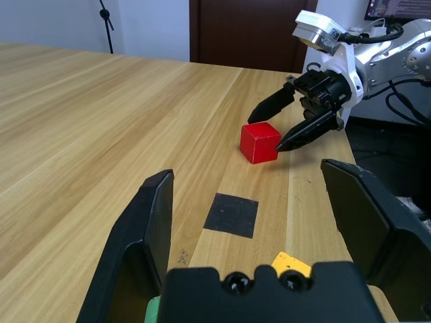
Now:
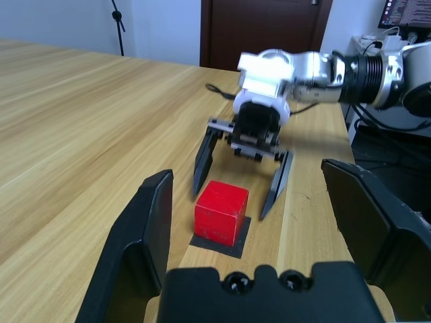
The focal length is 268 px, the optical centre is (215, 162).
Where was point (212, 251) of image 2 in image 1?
[225, 233]
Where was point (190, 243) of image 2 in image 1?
[204, 226]
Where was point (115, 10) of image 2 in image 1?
[103, 8]
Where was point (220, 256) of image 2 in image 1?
[233, 237]
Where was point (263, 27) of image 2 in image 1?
[252, 22]
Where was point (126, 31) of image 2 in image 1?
[114, 29]
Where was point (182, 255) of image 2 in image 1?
[198, 238]
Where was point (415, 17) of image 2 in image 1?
[399, 9]
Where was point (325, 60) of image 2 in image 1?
moved
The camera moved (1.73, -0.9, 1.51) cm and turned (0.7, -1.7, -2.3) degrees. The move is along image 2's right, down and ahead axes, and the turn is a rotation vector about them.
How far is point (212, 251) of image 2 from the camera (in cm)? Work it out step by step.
In image 1: (225, 233)
Lens distortion: small
Without the rotation = (225, 233) rotated by (-0.7, 1.7, 2.3) degrees = (230, 237)
Disparity in x = 230 - 212 = 18 px
Pixels from centre = 230 - 215 = 15 px
Depth = (focal length * move right - pixels from centre * move ahead) / disparity = (268 * 1.73 - 15 * 1.51) / 18 = (463.64 - 22.65) / 18 = 440.99 / 18 = 24.5 cm
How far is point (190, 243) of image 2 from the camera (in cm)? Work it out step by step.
In image 1: (204, 226)
Lens distortion: small
Without the rotation = (204, 226) rotated by (-0.7, 1.7, 2.3) degrees = (209, 229)
Disparity in x = 209 - 190 = 19 px
Pixels from centre = 209 - 215 = -6 px
Depth = (focal length * move right - pixels from centre * move ahead) / disparity = (268 * 1.73 - (-6) * 1.51) / 19 = (463.64 - (-9.06)) / 19 = 472.7 / 19 = 24.9 cm
